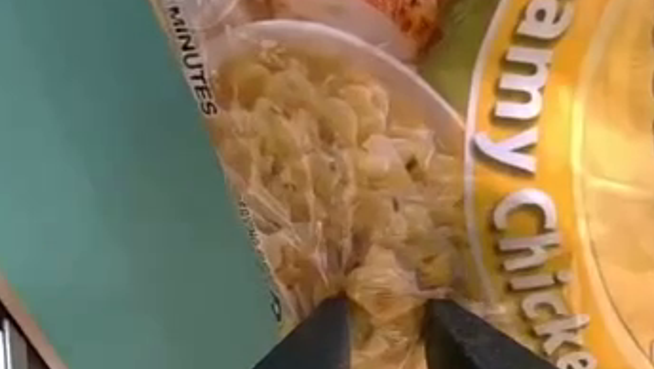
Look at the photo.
Q: What's the distance to the creamy chicken packet at (630, 174) from the camera position?
A: about 93 mm
Q: Give me the depth of the spot at (597, 236).
A: about 95 mm
Q: What is the distance between the camera and the spot at (630, 77)?
A: about 89 mm
Q: Let me know the depth of the spot at (457, 255).
A: about 98 mm
Q: Need depth of the spot at (352, 54) from the camera.
A: about 90 mm
